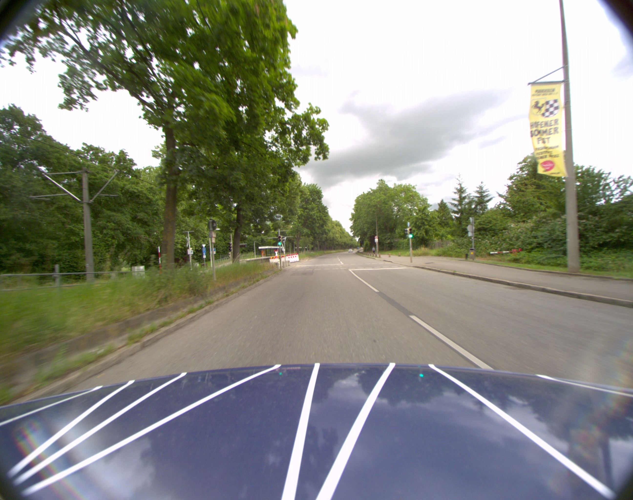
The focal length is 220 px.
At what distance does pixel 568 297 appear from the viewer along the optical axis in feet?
21.3

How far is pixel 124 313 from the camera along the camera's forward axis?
14.2 feet

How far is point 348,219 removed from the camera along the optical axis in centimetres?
6986

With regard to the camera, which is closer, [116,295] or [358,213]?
[116,295]

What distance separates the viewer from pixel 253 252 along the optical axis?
6402 cm

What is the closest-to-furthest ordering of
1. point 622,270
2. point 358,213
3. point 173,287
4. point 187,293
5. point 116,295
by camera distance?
1. point 116,295
2. point 173,287
3. point 187,293
4. point 622,270
5. point 358,213

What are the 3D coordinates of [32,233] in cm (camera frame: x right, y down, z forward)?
(-2152, -145, 1675)

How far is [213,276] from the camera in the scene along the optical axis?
26.2 feet

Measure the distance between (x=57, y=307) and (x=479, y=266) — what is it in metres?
18.5

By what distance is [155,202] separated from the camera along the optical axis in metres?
28.1

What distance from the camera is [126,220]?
23789mm

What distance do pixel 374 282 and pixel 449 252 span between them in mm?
18372

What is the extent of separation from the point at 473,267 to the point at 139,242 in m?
33.2

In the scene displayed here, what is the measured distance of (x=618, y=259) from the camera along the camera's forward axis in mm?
13892

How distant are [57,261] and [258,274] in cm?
1810

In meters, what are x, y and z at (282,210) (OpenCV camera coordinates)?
(-2.83, -3.35, 17.71)

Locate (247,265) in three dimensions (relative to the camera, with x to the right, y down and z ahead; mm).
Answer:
(-3761, 722, 11985)

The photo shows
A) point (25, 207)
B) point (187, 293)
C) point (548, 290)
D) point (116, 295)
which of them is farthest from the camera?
point (25, 207)

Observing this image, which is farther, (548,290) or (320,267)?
(320,267)

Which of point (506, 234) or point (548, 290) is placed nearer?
point (548, 290)

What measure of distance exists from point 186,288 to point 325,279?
8294 millimetres

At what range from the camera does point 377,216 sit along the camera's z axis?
48.5m

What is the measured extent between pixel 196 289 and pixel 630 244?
24646mm
